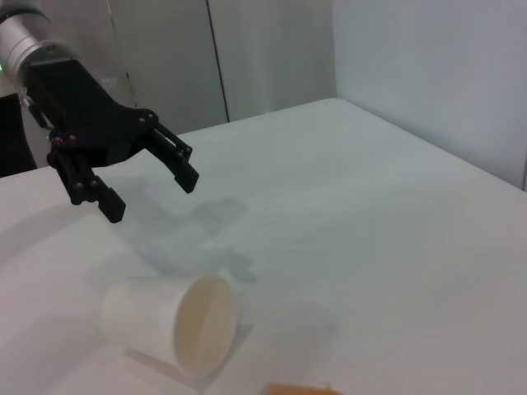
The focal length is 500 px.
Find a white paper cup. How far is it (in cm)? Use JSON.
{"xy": [167, 332], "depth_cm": 33.8}
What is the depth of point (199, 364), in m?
0.36
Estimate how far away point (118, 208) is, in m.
0.37
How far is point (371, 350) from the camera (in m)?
0.38
